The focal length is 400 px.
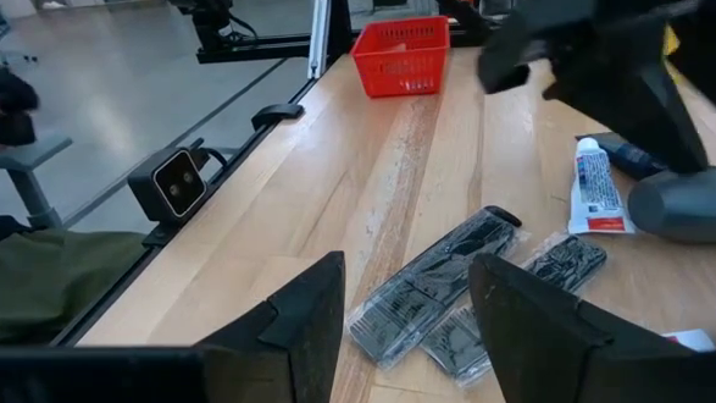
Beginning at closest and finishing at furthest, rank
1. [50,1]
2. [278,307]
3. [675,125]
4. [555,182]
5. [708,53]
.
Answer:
[278,307]
[675,125]
[708,53]
[555,182]
[50,1]

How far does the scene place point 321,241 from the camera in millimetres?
289

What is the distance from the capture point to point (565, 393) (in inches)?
2.51

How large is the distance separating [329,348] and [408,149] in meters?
0.31

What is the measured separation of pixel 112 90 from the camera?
3.26 metres

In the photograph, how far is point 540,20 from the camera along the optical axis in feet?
0.53

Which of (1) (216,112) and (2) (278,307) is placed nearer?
(2) (278,307)

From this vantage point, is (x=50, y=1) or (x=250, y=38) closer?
(x=250, y=38)

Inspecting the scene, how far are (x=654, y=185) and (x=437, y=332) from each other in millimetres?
152

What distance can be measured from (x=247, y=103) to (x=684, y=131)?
2.69 m

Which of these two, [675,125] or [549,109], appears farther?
[549,109]

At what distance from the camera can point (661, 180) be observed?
0.740 ft

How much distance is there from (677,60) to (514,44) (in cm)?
12.6

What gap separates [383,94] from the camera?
1.579 ft

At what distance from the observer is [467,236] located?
0.856 ft

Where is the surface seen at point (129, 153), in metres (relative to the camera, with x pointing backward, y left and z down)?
(-2.269, 1.288, -0.272)

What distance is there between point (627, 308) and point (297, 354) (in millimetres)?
214

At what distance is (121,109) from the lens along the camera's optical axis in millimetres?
2879

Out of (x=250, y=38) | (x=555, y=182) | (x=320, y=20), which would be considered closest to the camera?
(x=555, y=182)

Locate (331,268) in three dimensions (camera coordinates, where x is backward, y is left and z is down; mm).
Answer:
(-94, 6, 16)

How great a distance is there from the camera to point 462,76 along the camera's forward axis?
51.1 centimetres

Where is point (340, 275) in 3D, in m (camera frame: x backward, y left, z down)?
(-0.093, 0.004, 0.017)

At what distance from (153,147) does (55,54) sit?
297.8 cm
